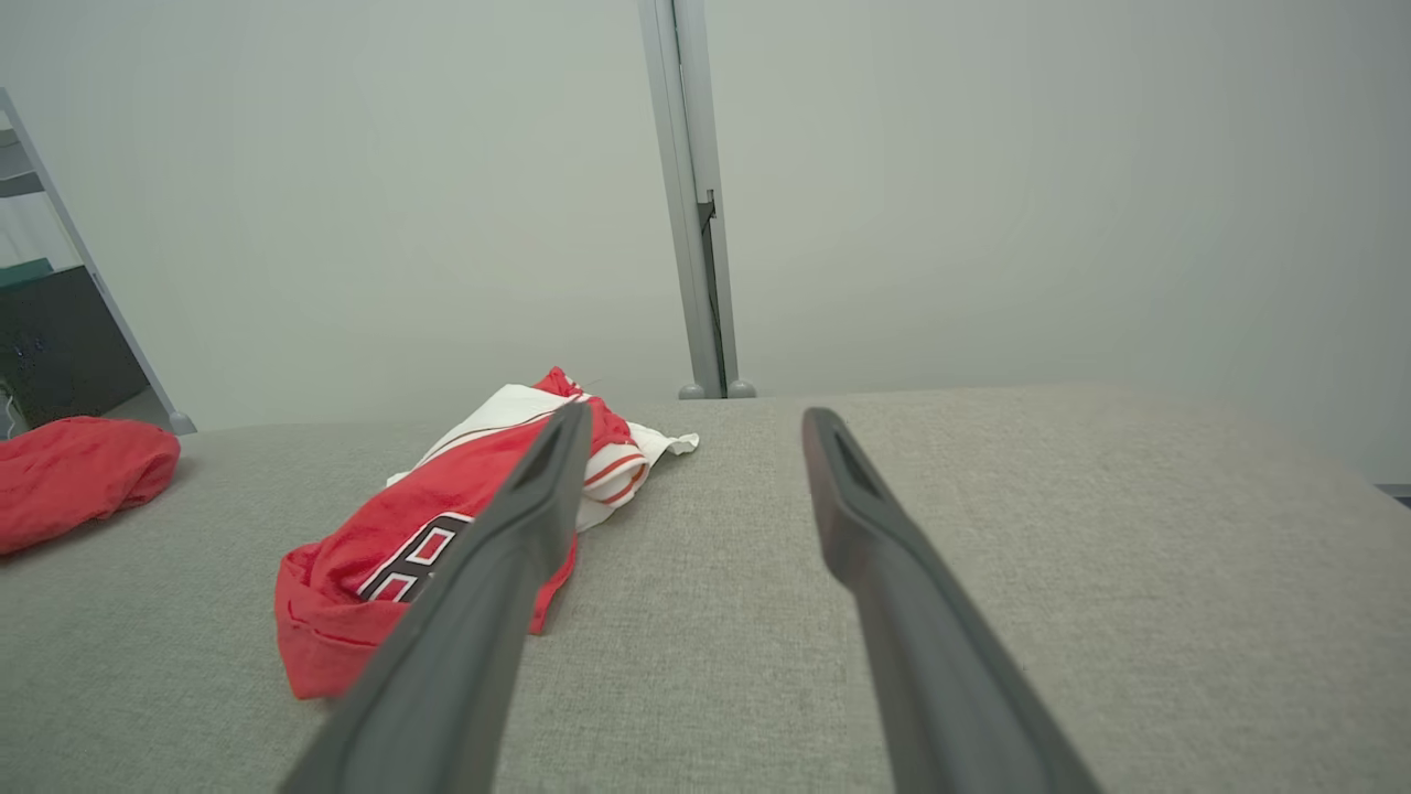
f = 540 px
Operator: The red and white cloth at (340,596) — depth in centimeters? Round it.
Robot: 23
